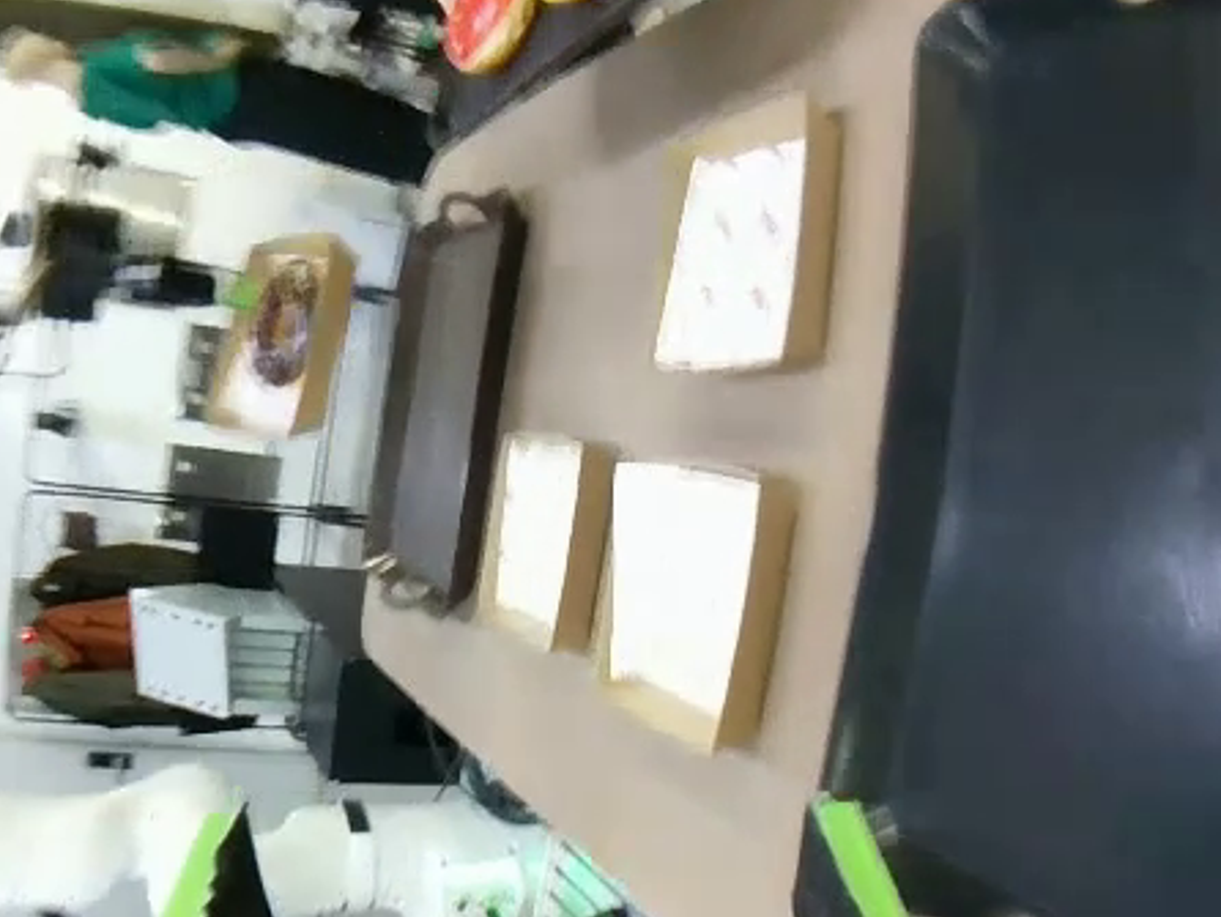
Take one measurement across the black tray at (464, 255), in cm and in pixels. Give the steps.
Actual span ≈ 41.3 cm
Edges: (415, 606), (471, 199)
Span in the image = √((471 - 415)² + (606 - 199)²) = 411 px
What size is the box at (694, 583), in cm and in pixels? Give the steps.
Actual span ≈ 14.7 cm
Edges: (676, 734), (708, 468)
Span in the image = √((708 - 676)² + (734 - 468)²) = 268 px
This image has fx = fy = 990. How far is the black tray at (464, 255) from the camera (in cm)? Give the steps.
Distance from the camera = focal length × actual span / span in the image = 990 × 41.3 / 411 = 99.5 cm
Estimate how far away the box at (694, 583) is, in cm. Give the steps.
Distance from the camera = focal length × actual span / span in the image = 990 × 14.7 / 268 = 54.3 cm
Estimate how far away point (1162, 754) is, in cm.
28.7
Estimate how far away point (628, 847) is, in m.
0.609
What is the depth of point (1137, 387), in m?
0.308
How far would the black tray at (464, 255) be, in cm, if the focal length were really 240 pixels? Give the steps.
Distance from the camera = focal length × actual span / span in the image = 240 × 41.3 / 411 = 24.1 cm
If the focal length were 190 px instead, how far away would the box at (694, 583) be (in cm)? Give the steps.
Distance from the camera = focal length × actual span / span in the image = 190 × 14.7 / 268 = 10.4 cm
